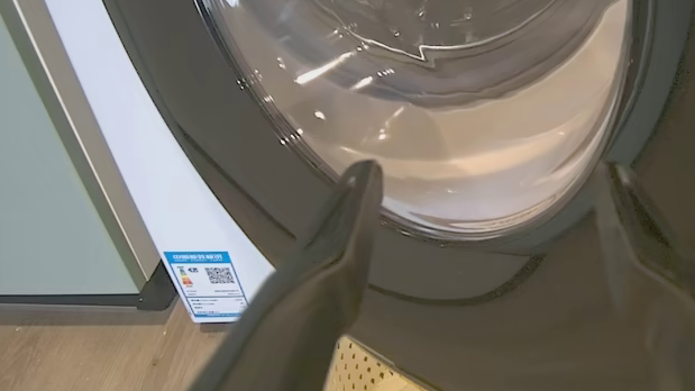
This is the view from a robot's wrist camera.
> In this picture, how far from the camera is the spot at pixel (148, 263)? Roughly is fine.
69 centimeters.
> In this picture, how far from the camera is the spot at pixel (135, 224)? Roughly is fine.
64 centimeters.
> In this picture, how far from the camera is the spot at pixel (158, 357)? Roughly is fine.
75 centimeters.
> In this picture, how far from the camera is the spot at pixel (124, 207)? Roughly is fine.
62 centimeters.
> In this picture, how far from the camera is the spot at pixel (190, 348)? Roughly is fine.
75 centimeters.
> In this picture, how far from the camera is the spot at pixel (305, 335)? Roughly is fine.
8 centimeters.
